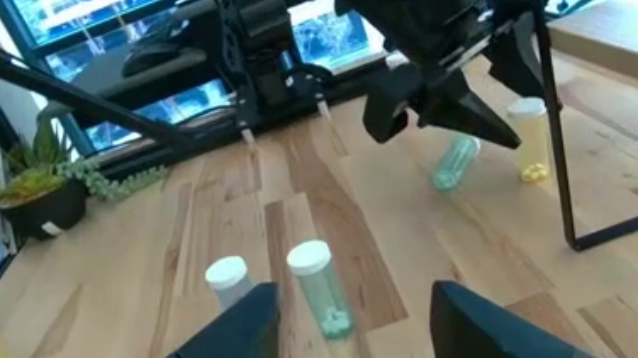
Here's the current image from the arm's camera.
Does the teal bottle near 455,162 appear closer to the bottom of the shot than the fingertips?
No.

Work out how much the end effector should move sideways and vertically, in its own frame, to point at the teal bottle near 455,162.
Shift 113 millimetres to the right and 74 millimetres down.

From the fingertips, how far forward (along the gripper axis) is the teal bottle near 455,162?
It's 367 millimetres.

